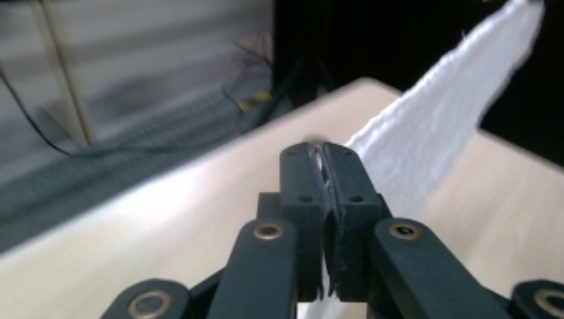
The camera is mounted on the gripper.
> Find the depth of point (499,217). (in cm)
44.4 cm or so.
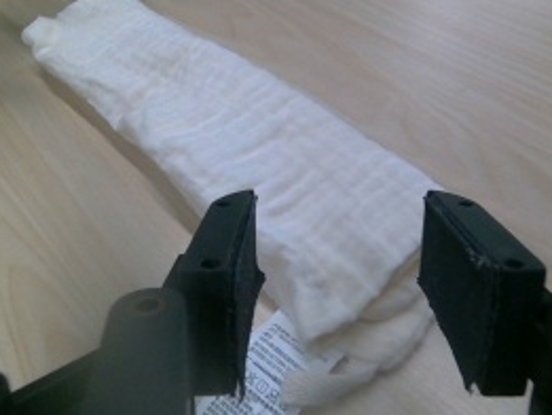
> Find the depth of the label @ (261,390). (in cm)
15.3 cm or so.
